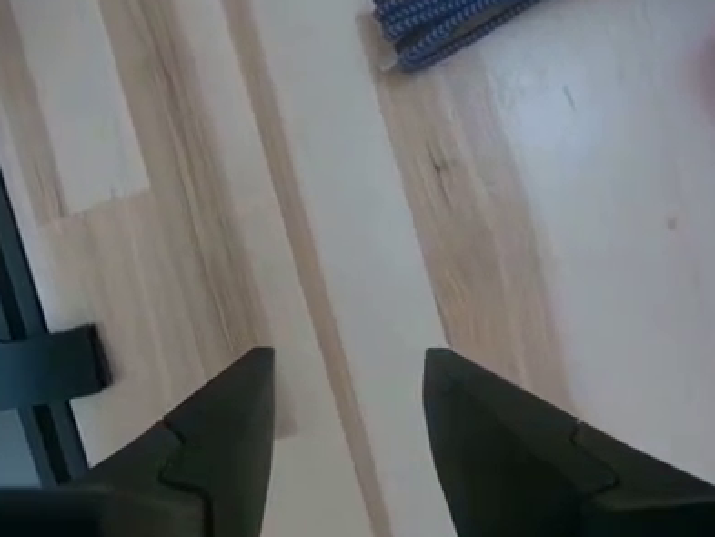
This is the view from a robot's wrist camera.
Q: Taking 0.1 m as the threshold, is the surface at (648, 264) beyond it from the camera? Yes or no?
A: yes
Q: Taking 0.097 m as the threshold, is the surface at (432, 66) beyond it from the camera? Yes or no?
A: yes
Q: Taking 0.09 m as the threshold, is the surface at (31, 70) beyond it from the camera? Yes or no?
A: yes
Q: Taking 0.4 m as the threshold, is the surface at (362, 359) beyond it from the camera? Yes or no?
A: no
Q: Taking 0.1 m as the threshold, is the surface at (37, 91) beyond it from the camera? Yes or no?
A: yes
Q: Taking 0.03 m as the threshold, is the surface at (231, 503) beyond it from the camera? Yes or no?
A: yes
